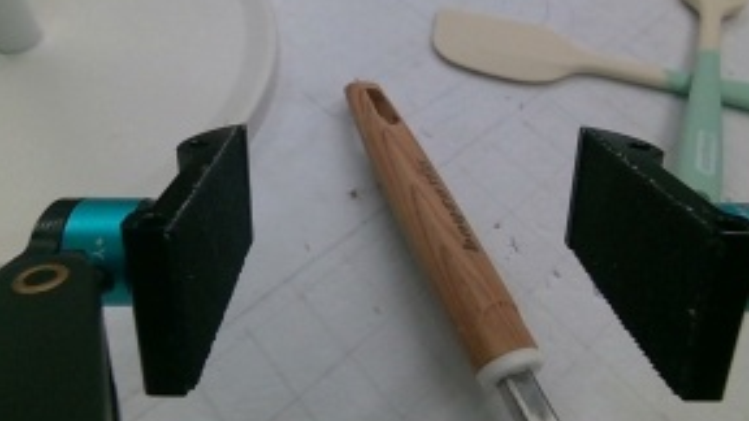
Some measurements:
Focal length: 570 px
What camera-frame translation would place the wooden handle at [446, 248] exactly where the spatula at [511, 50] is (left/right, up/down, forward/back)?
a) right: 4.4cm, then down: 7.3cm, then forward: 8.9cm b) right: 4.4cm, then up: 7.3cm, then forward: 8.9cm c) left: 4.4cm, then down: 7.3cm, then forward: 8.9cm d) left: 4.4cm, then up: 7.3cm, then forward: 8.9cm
b
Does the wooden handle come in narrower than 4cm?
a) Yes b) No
a
